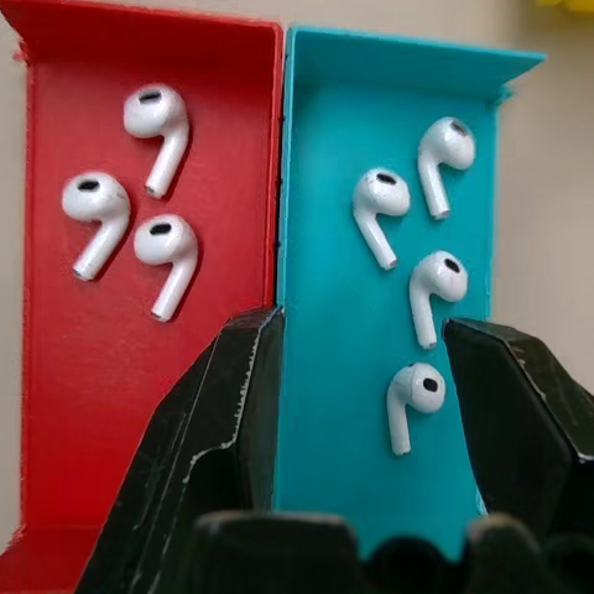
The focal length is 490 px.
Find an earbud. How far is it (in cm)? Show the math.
Location: (155, 111)
Opposite edges: (144, 86), (174, 174)
Span in pixels = √((174 - 144)² + (174 - 86)²) = 93 px
True span ≈ 2.5 cm
Distance = focal length × true span / span in pixels = 490 × 2.5 / 93 = 13.2 cm
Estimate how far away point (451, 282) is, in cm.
15.2
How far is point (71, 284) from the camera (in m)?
0.14
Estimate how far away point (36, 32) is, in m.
0.13
